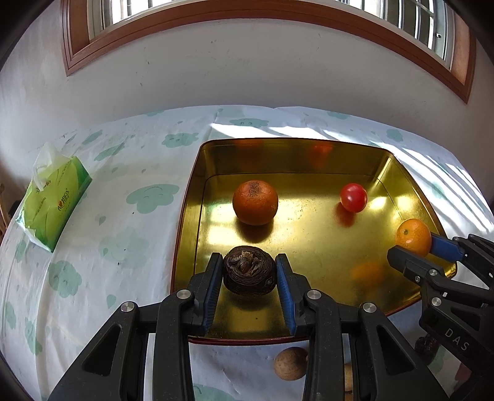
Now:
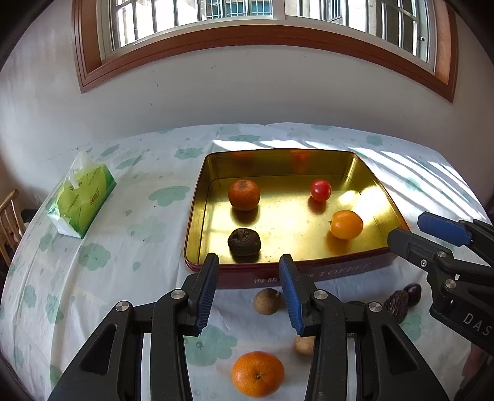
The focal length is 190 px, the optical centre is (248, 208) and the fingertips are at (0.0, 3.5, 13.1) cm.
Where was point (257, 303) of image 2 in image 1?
[280, 370]
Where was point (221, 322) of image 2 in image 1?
[229, 386]
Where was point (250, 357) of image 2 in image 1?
out of view
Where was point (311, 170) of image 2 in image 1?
[334, 167]
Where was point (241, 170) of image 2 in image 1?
[247, 164]
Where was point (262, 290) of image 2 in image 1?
[285, 351]
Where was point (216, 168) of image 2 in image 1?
[215, 161]
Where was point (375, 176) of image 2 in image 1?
[415, 182]
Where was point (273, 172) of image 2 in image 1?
[287, 168]
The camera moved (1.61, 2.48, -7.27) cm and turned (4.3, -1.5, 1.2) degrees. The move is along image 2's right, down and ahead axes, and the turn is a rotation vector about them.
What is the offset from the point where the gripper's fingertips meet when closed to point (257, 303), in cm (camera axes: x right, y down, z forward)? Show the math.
In image 1: (280, 370)
Lens distortion: too large to triangulate
Depth by eye ≈ 15.1 cm
Right of the camera ≈ 0.9 cm
Down from the camera ≈ 8.3 cm
Offset = (right, down, depth) - fingertips = (0.9, 8.3, 15.1) - (0.0, 3.5, 13.1) = (0.9, 4.8, 2.0) cm
Between the fingers? no
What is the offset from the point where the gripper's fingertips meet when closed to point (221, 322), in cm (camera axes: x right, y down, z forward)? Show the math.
In image 1: (229, 386)
Lens distortion: too large to triangulate
Depth by eye ≈ 15.3 cm
Right of the camera ≈ -2.5 cm
Down from the camera ≈ 10.7 cm
Offset = (right, down, depth) - fingertips = (-2.5, 10.7, 15.3) - (0.0, 3.5, 13.1) = (-2.5, 7.2, 2.2) cm
Between the fingers? no
